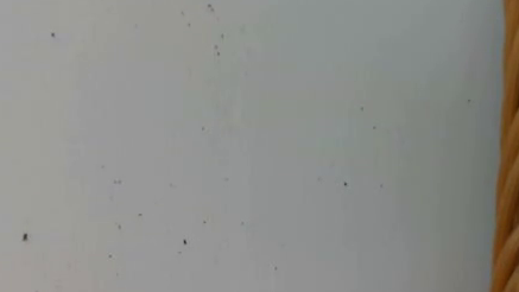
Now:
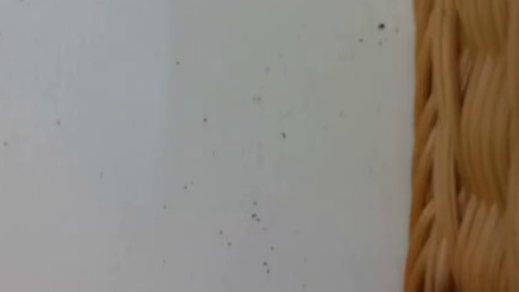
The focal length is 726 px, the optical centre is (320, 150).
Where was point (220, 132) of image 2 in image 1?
out of view
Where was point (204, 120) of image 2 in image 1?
out of view
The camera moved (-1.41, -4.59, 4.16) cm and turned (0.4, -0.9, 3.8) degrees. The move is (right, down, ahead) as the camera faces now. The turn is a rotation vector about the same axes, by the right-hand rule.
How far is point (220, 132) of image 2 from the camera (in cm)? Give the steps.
Match in image 1: out of view, so can't triangulate
Estimated depth ≈ 13.5 cm
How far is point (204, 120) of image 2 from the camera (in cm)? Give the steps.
Match in image 1: out of view, so can't triangulate
Estimated depth ≈ 13.3 cm
